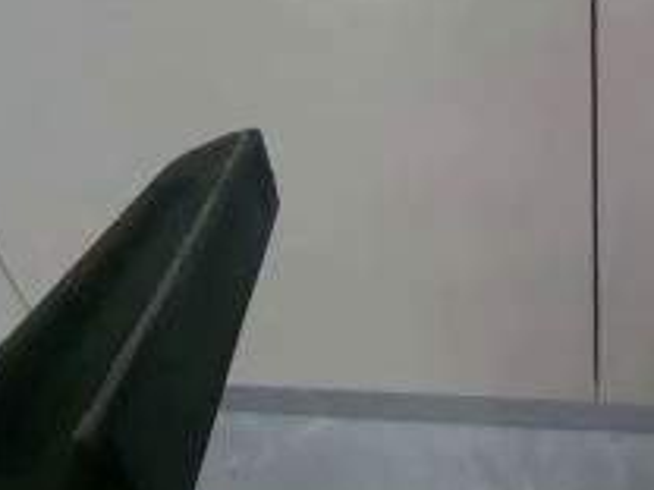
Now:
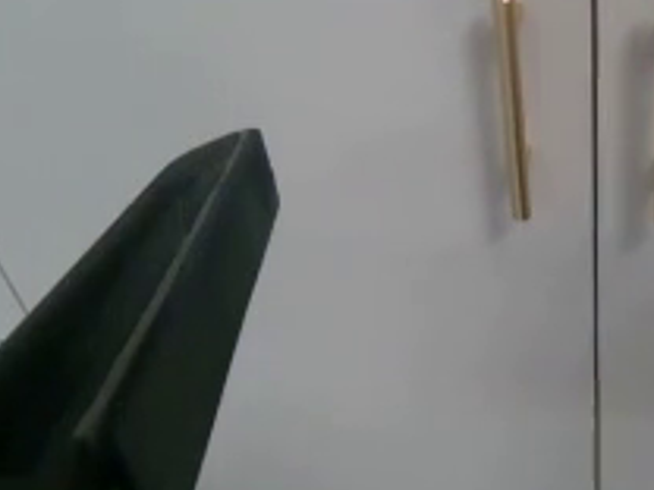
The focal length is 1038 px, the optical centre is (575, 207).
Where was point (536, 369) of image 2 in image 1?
[518, 99]
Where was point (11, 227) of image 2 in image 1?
out of view
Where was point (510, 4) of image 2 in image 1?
out of view
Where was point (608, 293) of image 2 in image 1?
out of view
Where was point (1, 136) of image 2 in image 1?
out of view
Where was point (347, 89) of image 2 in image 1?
out of view
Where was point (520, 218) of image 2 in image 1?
out of view
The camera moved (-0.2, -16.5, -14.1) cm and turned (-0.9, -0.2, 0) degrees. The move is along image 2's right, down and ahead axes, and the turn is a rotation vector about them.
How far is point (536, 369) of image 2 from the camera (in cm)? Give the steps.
Same point in image 1: (518, 99)
Lens distortion: small
Corrected for the turn = (518, 99) rotated by (0.9, 0.2, 0) degrees = (522, 83)
Disparity in y = 83 - 369 = -286 px
Pixels from centre = 83 - 207 = -124 px
Depth = (focal length * move down - pixels from centre * move ahead) / disparity = (1038 * (-16.5) - (-124) * (-14.1)) / (-286) = (-17127 - 1748.4) / (-286) = -18875.4 / (-286) = 66.0 cm
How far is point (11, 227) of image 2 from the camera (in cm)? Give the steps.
Same point in image 1: out of view, so can't triangulate
Depth: about 58.0 cm
